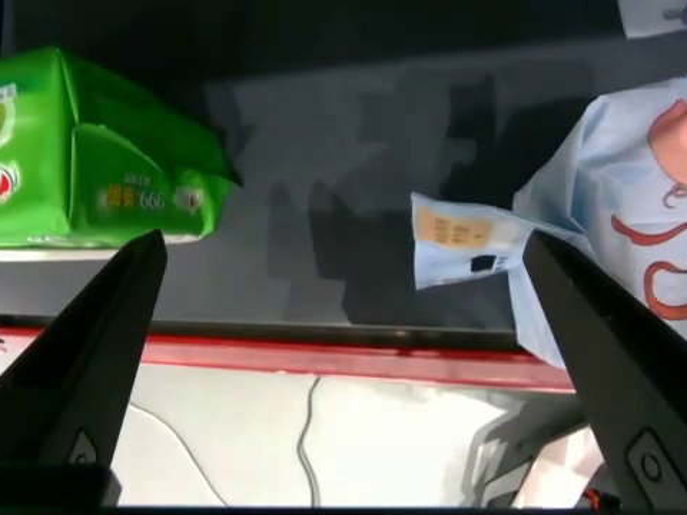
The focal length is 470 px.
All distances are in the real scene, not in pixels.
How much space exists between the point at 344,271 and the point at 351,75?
0.097 meters

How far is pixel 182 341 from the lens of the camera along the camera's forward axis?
0.800 ft

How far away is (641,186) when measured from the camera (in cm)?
10.7

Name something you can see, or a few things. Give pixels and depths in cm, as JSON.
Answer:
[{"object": "green pack", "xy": [13, 150], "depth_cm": 15.2}]

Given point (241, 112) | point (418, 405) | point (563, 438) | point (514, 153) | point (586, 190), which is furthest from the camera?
point (418, 405)

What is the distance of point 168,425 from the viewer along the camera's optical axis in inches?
48.68

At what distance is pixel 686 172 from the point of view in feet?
0.346

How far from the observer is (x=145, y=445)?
4.100 ft

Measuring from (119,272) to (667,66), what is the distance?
22.7cm

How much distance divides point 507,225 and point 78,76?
0.466ft

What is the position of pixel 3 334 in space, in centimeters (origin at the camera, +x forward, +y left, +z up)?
(26.9, 20.5, -4.6)

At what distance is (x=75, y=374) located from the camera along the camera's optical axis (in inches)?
3.07

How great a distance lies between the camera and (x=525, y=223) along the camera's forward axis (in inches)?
5.00

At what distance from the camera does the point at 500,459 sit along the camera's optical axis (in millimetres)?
1054

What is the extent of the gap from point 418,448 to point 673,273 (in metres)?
1.117

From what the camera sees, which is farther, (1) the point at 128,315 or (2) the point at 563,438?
(2) the point at 563,438

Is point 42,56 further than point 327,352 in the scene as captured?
No

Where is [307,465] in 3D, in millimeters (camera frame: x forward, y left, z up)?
(1171, 92, -528)
